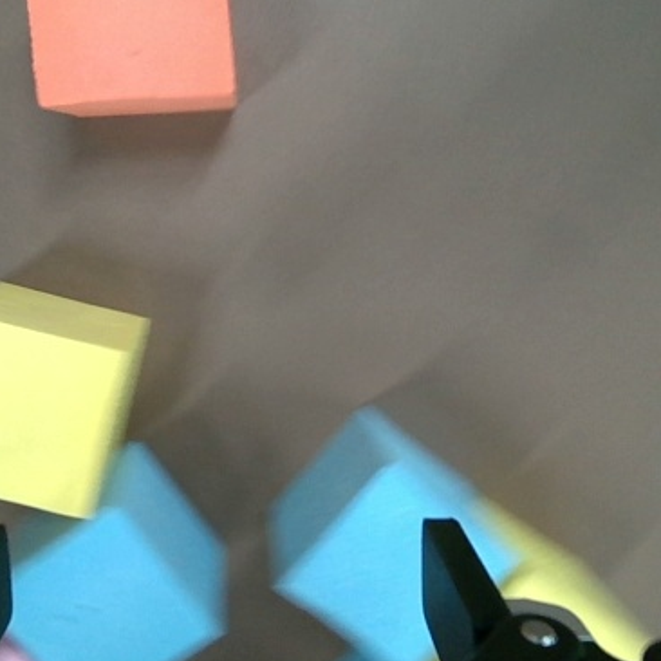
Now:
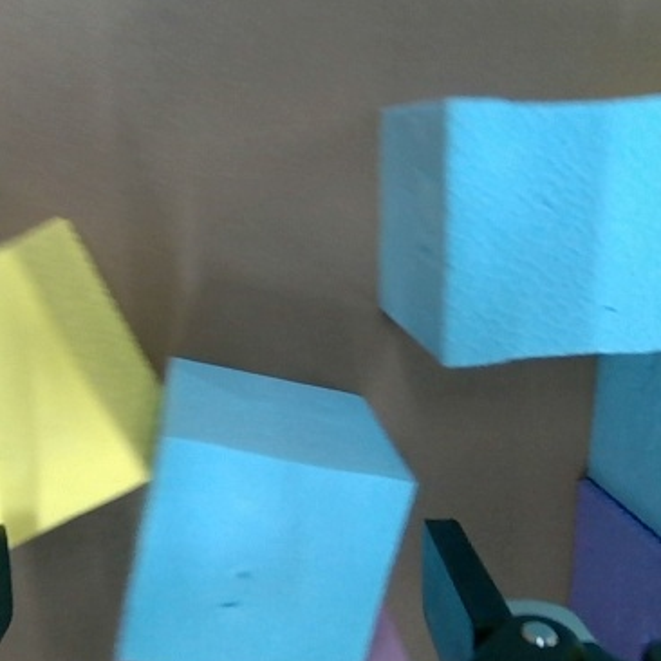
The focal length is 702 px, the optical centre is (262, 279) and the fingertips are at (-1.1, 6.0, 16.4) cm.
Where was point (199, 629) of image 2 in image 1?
[41, 620]
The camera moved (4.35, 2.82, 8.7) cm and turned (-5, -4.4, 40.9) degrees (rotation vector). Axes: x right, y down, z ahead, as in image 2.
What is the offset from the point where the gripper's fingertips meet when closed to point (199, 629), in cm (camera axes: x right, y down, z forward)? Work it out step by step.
In image 1: (41, 620)
Lens distortion: small
Without the rotation = (41, 620) rotated by (5, 4.4, -40.9) degrees = (344, 589)
Parallax in x = 344 - 199 = 145 px
Pixels from centre = 344 - 262 = 82 px
Depth = (focal length * move right - pixels from centre * move ahead) / parallax = (702 * 4.35 - 82 * 8.7) / 145 = (3053.7 - 713.4) / 145 = 2340.3 / 145 = 16.1 cm
Right of the camera = (x - centre x) * depth / focal length = (199 - 262) * 16.1 / 702 = -1.4 cm
Down from the camera = (y - centre y) * depth / focal length = (629 - 279) * 16.1 / 702 = 8.0 cm
Offset = (right, down, depth) - fingertips = (-1.4, 8.0, 16.1) - (-1.1, 6.0, 16.4) = (-0.3, 2.0, -0.3) cm
Is that point where the fingertips would close? no
